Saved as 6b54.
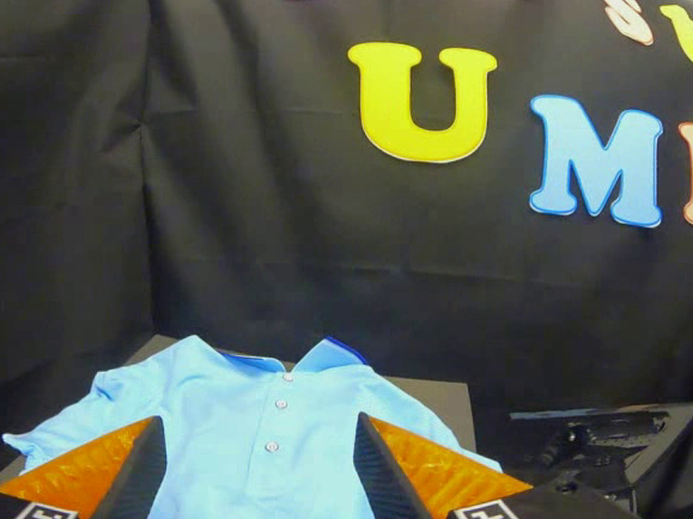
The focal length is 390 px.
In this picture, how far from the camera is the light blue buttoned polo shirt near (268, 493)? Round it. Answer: 8in
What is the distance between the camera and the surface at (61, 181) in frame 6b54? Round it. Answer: 24in
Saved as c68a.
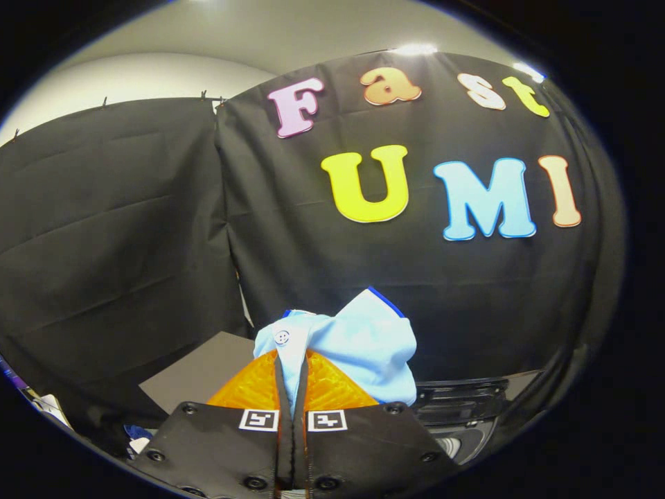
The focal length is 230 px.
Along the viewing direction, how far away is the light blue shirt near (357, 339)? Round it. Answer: 5in
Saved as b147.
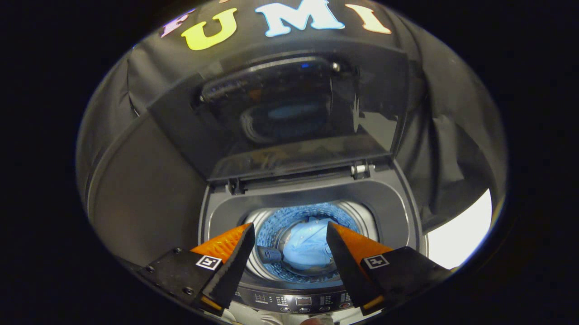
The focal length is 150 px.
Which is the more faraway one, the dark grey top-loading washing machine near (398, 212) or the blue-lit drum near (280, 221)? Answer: the blue-lit drum
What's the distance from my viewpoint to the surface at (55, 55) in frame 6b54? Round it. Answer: 20in
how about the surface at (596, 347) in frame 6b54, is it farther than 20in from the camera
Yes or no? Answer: yes
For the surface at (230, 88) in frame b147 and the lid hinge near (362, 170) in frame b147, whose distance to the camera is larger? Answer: the lid hinge near (362, 170) in frame b147
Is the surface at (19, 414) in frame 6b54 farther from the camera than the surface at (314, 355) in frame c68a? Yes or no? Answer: yes
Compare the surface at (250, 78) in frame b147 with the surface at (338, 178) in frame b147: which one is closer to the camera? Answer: the surface at (250, 78) in frame b147
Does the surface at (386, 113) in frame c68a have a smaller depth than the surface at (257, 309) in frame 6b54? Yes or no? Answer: yes
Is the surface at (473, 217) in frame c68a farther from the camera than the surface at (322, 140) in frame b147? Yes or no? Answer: yes
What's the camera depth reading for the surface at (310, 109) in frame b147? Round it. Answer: 7in
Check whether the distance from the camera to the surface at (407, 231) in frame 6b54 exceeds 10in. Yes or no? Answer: yes
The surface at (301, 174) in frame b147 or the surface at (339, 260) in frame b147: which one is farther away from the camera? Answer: the surface at (301, 174) in frame b147
